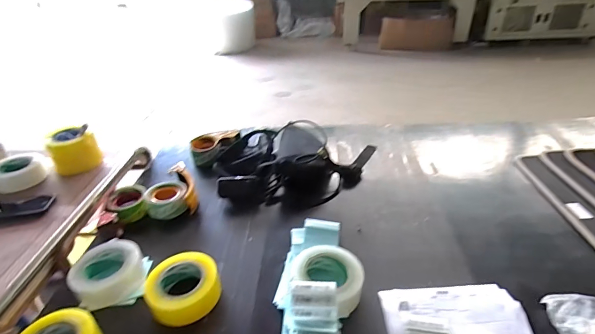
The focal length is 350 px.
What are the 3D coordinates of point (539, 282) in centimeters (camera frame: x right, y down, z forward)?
(43.3, 20.7, 63.4)

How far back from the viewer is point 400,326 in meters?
0.559

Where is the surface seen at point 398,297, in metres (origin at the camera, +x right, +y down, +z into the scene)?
(0.172, 0.224, 0.606)

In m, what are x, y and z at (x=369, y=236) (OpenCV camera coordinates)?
(0.151, 0.145, 0.740)

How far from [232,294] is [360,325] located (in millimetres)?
225

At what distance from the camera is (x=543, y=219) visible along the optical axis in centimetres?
75.0

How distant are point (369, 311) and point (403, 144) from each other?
0.555m

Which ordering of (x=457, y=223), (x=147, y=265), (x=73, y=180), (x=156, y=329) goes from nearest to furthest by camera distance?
(x=156, y=329)
(x=147, y=265)
(x=457, y=223)
(x=73, y=180)

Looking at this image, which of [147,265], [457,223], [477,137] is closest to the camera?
[147,265]

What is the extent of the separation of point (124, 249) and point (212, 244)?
6.56 inches

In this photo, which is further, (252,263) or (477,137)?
(477,137)

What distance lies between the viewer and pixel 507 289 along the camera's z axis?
617 millimetres

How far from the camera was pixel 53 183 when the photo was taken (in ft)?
2.613

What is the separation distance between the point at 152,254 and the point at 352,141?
0.607 m

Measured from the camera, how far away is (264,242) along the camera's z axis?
0.718 metres

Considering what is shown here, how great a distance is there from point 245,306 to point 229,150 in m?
0.450

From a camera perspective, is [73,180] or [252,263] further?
[73,180]

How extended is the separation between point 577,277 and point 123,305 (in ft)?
2.648

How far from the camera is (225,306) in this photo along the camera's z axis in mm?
607

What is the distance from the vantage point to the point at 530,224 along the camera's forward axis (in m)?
0.739

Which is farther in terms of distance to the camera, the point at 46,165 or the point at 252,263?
the point at 46,165

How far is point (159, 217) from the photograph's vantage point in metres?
0.755

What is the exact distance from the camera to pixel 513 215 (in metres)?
0.759
